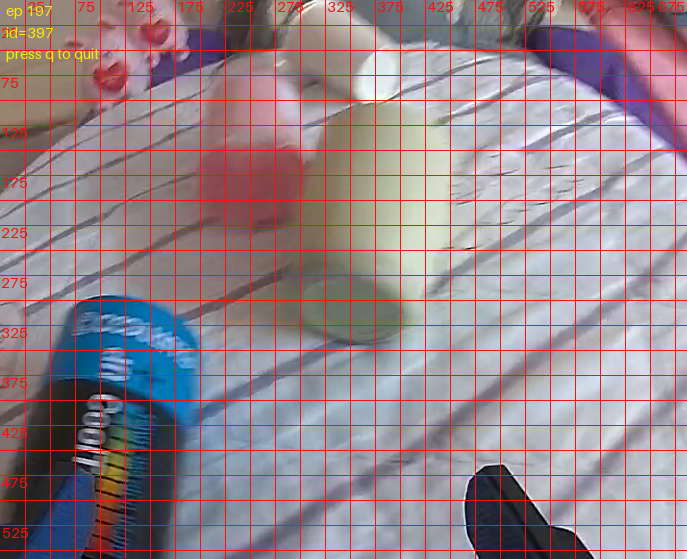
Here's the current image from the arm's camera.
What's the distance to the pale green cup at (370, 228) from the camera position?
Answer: 234mm
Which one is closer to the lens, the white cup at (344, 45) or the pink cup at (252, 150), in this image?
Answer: the pink cup
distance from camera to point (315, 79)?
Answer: 474mm
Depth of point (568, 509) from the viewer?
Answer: 188mm
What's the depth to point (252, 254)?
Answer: 313mm
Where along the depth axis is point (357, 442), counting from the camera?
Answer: 222mm
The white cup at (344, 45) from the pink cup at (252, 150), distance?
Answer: 171mm
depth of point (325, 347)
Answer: 261mm
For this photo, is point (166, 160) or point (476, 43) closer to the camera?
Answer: point (166, 160)
